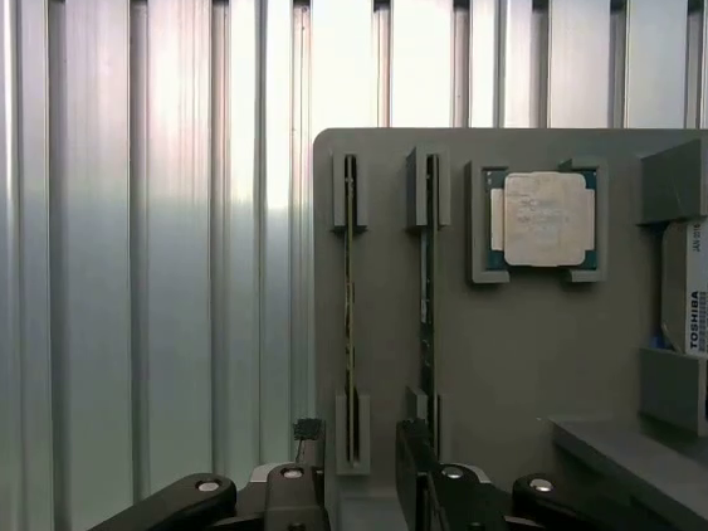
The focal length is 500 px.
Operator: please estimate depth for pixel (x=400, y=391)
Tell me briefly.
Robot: Depth: 0.238 metres.
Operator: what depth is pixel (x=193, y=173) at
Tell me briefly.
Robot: 0.243 metres from the camera.
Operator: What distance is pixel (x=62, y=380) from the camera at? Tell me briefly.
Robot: I'd estimate 0.236 metres.
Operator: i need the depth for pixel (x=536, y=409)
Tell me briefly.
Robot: I'd estimate 0.244 metres.
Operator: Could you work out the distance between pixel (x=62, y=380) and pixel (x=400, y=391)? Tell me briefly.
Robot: roughly 0.167 metres
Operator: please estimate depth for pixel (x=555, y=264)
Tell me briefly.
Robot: It's about 0.233 metres away.
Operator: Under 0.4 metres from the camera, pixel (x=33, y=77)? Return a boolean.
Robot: true
